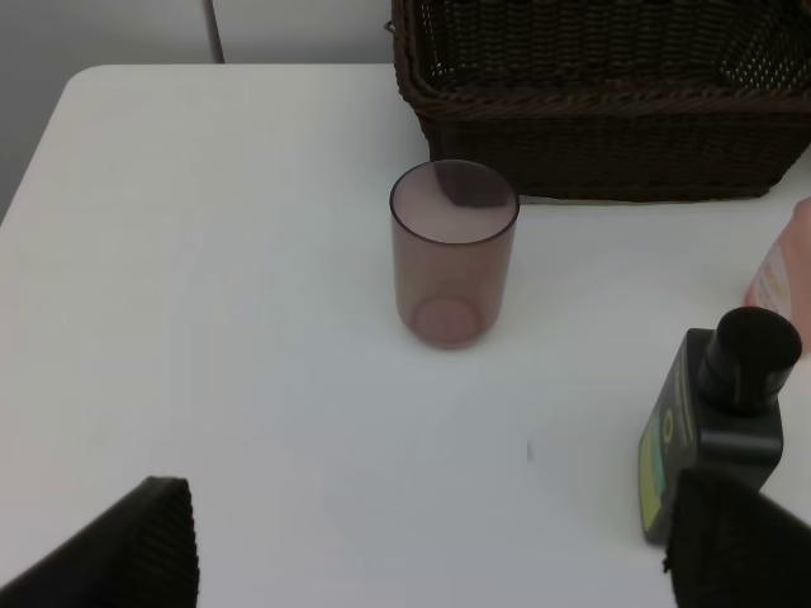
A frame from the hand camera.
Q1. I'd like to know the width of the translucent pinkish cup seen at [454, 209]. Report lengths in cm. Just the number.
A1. 6.3

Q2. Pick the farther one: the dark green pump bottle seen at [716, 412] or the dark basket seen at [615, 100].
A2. dark basket

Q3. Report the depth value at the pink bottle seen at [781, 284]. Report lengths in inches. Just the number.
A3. 17.3

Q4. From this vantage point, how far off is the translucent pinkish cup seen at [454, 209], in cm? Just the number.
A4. 43.9

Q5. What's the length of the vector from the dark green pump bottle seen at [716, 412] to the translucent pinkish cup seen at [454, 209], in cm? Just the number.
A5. 18.8

